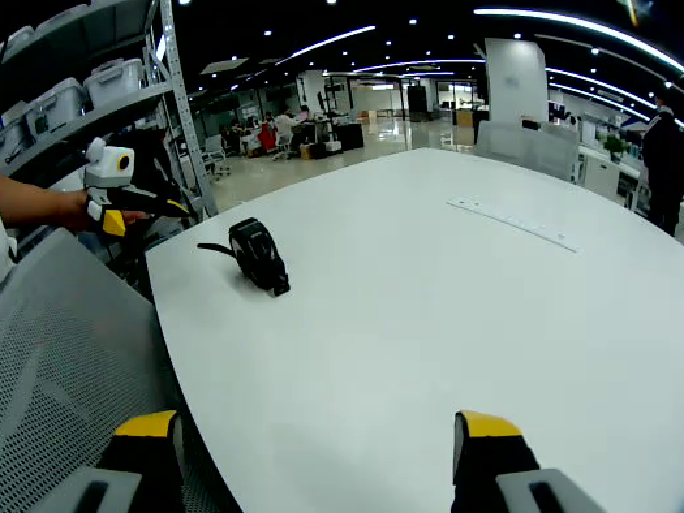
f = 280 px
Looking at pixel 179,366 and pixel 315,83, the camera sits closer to pixel 179,366.
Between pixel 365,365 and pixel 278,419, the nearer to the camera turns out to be pixel 278,419.
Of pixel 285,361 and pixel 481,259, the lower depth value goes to pixel 285,361.
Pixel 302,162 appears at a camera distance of 437 centimetres.
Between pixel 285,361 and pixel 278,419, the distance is 7 centimetres.
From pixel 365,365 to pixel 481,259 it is 24 centimetres.
